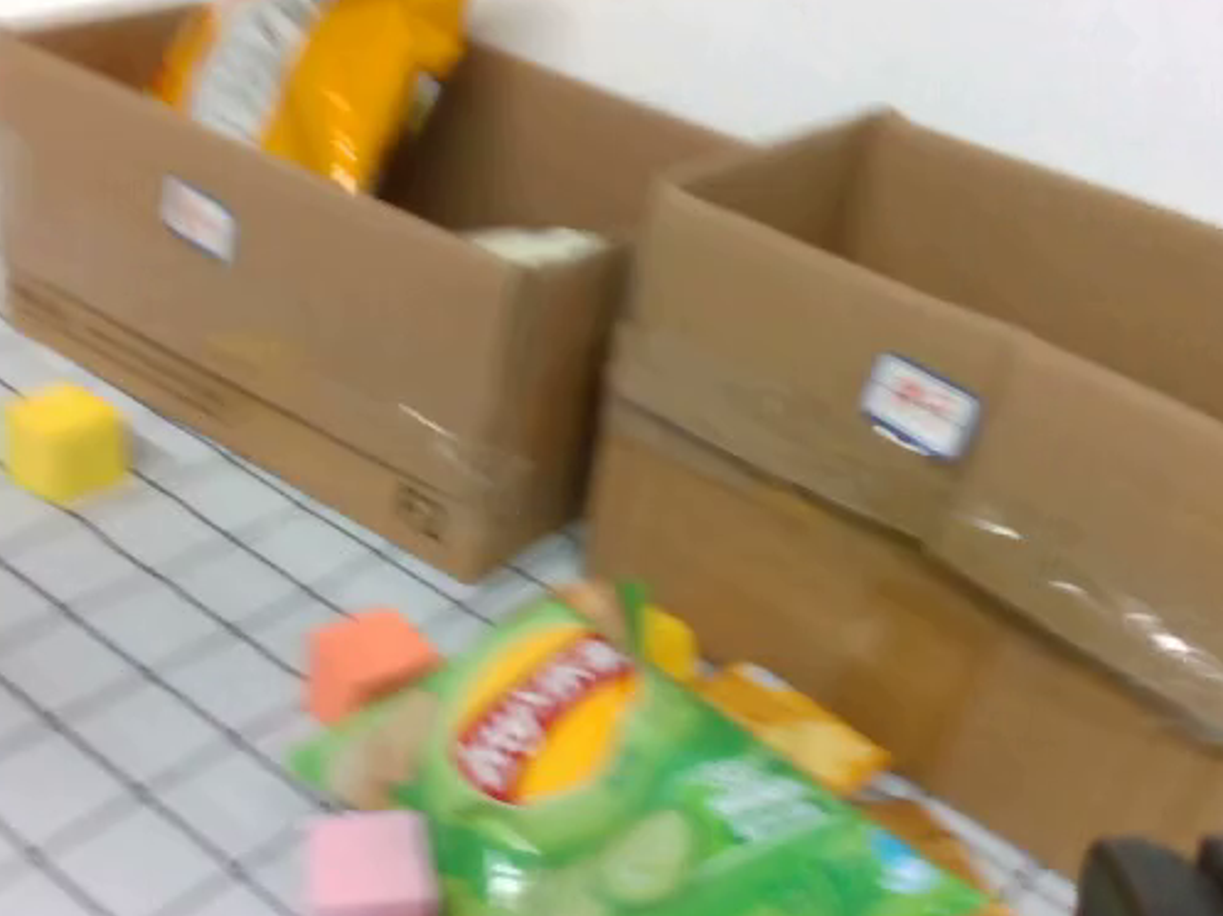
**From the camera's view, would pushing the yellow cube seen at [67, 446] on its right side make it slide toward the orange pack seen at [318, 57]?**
No

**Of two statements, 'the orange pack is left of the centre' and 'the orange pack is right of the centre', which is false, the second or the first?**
The second

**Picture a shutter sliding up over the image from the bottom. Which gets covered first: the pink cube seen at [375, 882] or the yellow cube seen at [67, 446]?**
The pink cube

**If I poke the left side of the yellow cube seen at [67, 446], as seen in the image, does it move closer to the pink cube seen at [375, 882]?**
Yes

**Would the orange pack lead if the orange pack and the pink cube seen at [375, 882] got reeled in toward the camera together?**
No

